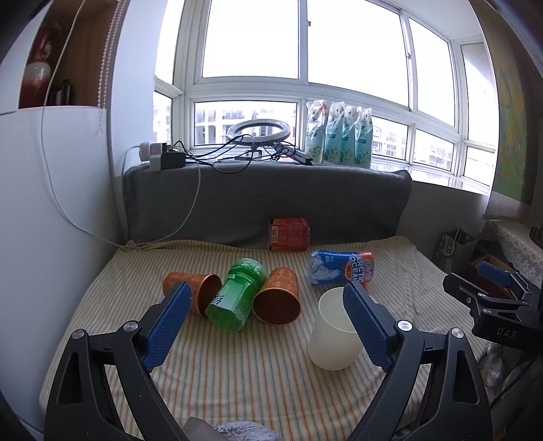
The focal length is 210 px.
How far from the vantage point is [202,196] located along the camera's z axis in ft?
1.59

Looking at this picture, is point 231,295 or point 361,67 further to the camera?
point 361,67

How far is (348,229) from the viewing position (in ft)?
1.86

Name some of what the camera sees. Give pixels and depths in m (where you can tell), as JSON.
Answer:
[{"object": "grey cushion", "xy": [264, 200], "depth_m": 0.508}, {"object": "red can", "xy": [288, 234], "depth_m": 0.482}, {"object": "green bottle", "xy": [237, 295], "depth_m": 0.284}, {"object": "white wall panel", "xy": [50, 204]}, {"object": "cream plastic cup", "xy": [334, 334], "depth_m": 0.189}, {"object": "blue Arctic Ocean can", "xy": [342, 271], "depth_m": 0.360}]

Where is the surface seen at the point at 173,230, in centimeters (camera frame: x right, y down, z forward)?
(-24.9, 1.2, 50.9)

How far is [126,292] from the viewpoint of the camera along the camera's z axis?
0.32 m

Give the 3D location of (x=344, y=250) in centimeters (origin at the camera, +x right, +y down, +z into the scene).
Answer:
(19.1, 6.0, 49.5)

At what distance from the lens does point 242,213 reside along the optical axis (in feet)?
1.68

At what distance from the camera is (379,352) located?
0.06 metres

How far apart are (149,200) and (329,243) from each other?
1.650ft

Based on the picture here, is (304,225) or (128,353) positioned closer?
(128,353)

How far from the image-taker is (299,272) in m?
0.42

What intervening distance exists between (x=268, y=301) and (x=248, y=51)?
134.4 cm

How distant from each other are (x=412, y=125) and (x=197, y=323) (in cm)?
174.5

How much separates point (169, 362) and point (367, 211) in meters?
0.58

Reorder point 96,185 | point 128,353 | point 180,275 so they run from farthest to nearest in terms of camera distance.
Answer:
point 96,185 → point 180,275 → point 128,353

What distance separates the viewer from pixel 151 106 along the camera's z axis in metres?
0.61

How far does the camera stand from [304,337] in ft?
0.90
